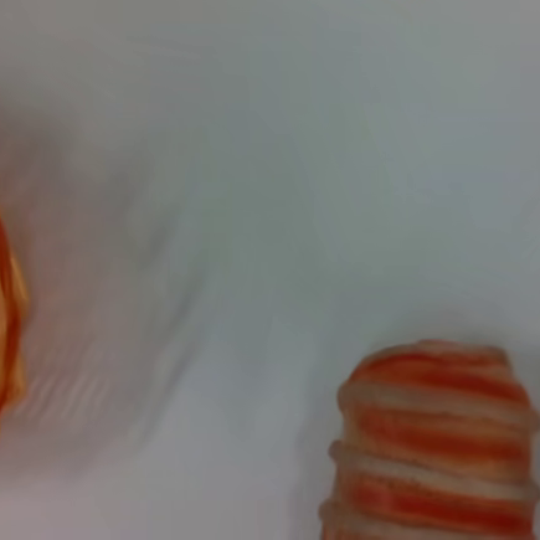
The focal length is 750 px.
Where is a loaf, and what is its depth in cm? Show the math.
Pixel: (436, 440)
Edge pixels: (338, 440), (534, 440)
Span in pixels = 534 − 338 = 196 px
True span ≈ 5.7 cm
Distance from the camera = focal length × true span ÷ span in pixels = 750 × 5.7 ÷ 196 = 21.8 cm
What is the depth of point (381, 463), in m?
0.21
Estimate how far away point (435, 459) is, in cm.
21.1
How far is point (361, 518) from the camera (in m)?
0.21
